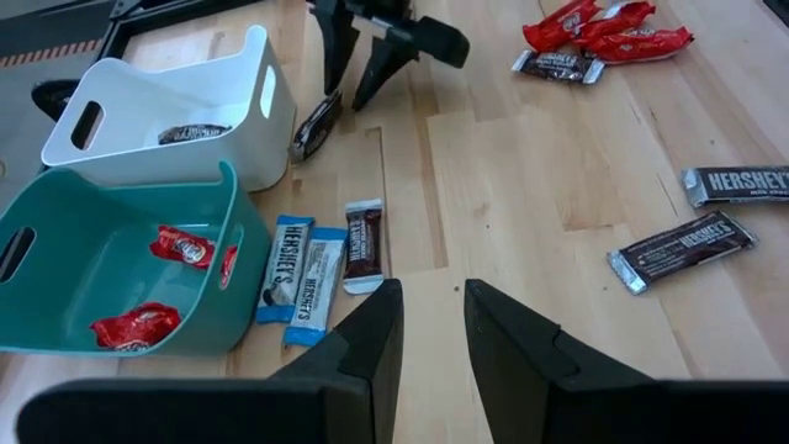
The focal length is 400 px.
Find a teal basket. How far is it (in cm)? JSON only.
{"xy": [89, 273], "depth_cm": 35.8}
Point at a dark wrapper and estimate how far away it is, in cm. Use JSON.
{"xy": [688, 246], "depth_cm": 25.9}
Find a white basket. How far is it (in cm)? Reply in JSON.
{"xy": [226, 91], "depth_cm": 42.6}
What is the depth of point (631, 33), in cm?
35.2
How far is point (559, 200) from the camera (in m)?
0.306
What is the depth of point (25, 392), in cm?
32.1
